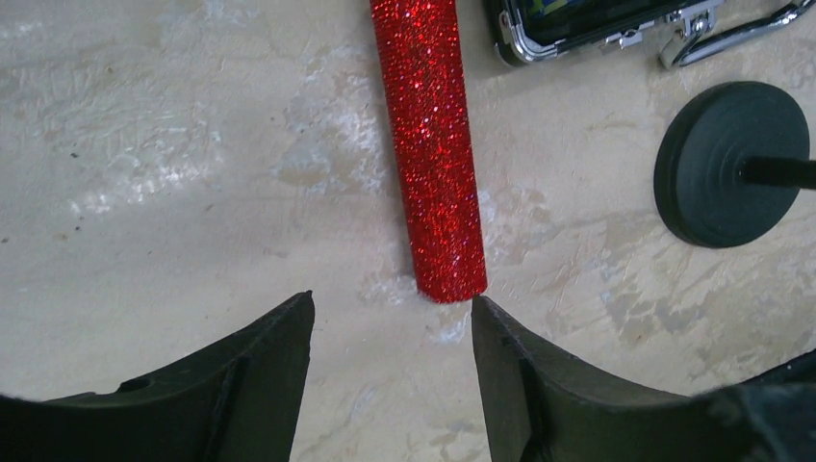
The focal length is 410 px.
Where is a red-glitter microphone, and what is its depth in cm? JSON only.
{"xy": [415, 23], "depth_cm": 17.9}
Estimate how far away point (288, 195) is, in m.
0.22
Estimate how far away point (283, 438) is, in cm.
11.1
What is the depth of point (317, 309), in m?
0.24
